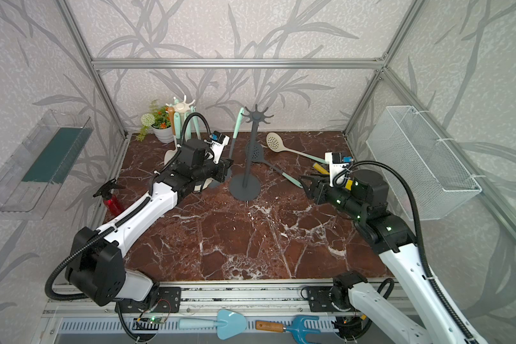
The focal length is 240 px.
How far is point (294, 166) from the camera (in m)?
1.09
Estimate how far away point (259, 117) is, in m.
0.71
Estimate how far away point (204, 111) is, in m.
1.17
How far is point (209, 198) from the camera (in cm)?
98.9
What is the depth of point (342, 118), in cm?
121.4
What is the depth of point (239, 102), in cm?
113.5
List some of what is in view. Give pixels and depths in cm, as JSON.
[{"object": "cream skimmer wooden handle", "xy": [171, 110], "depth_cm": 72.6}, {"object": "dark grey utensil rack", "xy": [243, 187], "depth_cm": 101.4}]
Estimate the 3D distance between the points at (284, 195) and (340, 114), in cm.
53.9
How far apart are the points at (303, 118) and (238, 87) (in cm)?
39.4
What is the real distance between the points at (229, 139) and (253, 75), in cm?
44.0
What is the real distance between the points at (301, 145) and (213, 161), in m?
0.63
